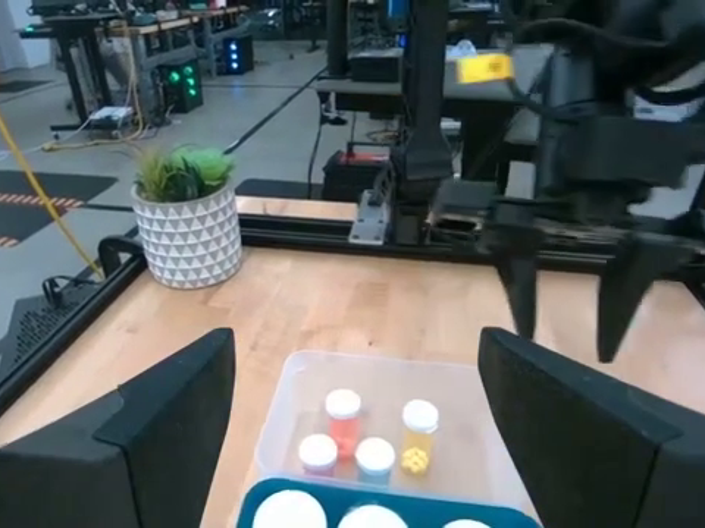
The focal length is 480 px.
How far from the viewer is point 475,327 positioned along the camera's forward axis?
0.559 meters

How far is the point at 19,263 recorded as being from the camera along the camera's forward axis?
225.0 centimetres

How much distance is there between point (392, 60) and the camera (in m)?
1.068

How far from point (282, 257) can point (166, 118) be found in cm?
434.4

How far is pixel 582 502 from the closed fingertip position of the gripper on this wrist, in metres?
0.051

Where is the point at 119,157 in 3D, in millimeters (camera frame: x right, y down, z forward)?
(-1828, -837, 3594)

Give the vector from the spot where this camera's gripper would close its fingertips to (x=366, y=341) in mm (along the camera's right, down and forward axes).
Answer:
(13, 66, 425)

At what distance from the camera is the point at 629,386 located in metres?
0.078

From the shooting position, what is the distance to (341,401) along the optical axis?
37.6 cm

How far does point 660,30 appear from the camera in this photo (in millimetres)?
259

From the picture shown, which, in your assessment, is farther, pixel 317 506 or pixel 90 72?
pixel 90 72

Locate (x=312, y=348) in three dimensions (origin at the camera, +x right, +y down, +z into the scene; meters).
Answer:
(-0.045, 0.093, 0.522)

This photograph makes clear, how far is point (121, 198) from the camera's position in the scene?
2.920m

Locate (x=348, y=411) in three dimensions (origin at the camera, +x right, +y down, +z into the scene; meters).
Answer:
(-0.003, 0.114, 0.368)

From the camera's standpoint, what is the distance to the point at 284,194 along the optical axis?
2.976 m

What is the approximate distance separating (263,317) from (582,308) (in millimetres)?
385

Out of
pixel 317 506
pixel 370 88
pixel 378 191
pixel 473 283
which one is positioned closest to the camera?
pixel 317 506

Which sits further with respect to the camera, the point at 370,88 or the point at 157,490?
the point at 370,88

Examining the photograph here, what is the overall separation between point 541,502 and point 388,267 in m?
0.584

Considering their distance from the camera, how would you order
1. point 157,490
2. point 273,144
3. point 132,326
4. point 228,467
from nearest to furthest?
point 157,490
point 228,467
point 132,326
point 273,144

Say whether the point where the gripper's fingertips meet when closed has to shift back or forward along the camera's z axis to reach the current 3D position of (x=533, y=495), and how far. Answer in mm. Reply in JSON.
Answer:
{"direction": "back", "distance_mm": 22}

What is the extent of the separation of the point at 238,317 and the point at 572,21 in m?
0.438

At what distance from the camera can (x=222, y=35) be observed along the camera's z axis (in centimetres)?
561.0

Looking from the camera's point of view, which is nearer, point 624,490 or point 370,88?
point 624,490

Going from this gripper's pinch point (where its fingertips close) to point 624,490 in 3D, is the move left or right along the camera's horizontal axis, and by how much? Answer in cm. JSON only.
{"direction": "right", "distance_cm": 3.5}

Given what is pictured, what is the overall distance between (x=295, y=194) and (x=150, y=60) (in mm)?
2557

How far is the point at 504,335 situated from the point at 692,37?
237mm
